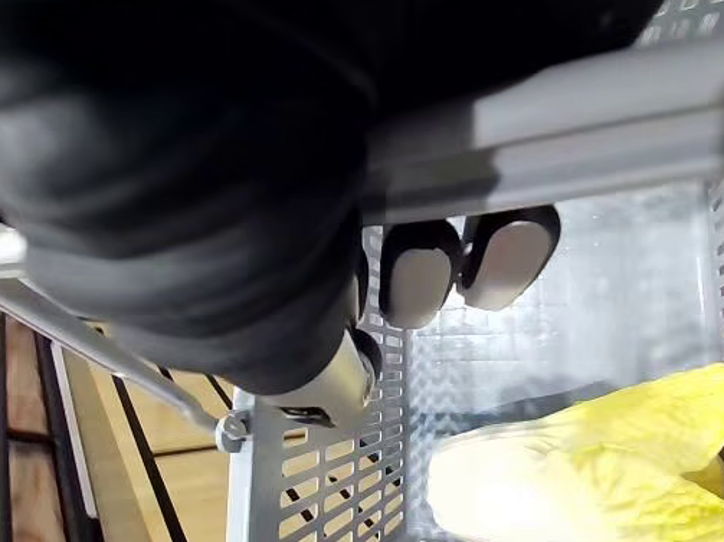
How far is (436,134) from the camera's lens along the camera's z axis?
0.067 m

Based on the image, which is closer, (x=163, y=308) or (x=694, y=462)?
(x=163, y=308)

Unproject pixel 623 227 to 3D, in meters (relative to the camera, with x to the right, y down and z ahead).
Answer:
(0.177, -0.028, 0.315)

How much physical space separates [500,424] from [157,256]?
0.286 metres

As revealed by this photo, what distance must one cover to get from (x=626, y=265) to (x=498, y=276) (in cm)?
25.7

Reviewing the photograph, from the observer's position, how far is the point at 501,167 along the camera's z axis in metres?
0.069

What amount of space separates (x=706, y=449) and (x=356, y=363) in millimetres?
238

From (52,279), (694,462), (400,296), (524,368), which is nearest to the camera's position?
(52,279)

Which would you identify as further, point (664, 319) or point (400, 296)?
point (664, 319)

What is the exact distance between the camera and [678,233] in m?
0.308

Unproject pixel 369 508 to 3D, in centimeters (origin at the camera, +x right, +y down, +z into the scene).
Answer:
(0.5, 16.4, 28.8)

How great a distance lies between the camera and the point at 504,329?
33.4 cm

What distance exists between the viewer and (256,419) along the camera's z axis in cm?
18.9

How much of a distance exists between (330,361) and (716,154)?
0.065 m

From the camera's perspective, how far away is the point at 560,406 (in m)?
0.310

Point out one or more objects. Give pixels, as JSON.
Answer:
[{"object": "yellow leafy vegetable", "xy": [599, 486]}]

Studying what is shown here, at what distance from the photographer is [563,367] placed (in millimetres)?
315

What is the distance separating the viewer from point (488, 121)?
0.213ft
